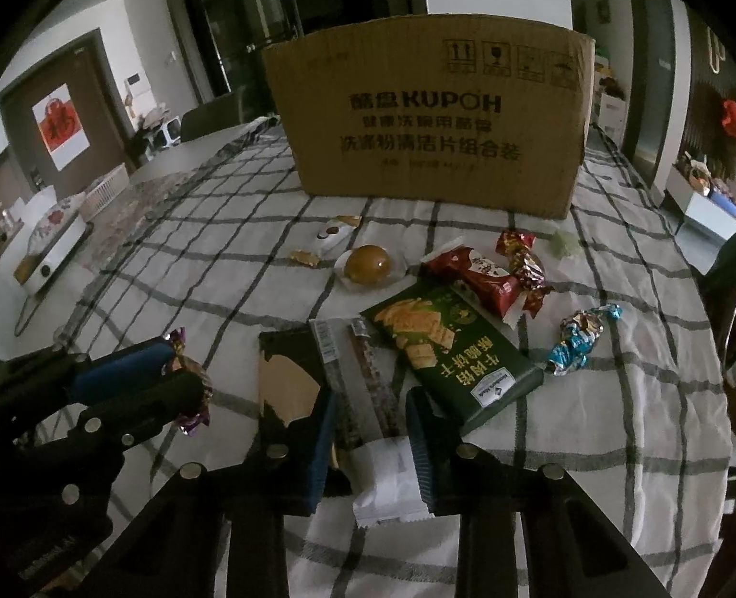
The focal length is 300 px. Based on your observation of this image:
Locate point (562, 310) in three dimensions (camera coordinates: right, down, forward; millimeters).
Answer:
(113, 5, 145)

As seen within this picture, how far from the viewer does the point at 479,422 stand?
113 millimetres

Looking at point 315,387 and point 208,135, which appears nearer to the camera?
point 315,387

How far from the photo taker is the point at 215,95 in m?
1.493

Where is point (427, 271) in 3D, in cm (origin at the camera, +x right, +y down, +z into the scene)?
(3.7, -1.7, 18.0)

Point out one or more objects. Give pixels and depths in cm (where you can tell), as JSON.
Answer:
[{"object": "cardboard box", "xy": [429, 130], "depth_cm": 18.1}, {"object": "clear-wrapped snack stick", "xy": [367, 384]}, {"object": "dark packet", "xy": [286, 369], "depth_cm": 13.9}]

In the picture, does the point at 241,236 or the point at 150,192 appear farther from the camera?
the point at 150,192

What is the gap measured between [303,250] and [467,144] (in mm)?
142

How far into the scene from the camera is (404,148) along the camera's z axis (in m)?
0.201

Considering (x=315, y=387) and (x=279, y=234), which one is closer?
(x=315, y=387)

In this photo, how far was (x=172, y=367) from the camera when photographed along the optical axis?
0.374 feet

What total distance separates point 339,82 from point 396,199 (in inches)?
4.38

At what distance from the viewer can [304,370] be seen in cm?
13.8

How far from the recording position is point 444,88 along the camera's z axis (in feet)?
0.501

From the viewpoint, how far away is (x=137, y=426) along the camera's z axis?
7.1 cm

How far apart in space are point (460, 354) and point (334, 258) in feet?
0.369

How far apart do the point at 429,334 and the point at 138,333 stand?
0.758ft

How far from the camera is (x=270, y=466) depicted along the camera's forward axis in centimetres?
6.8
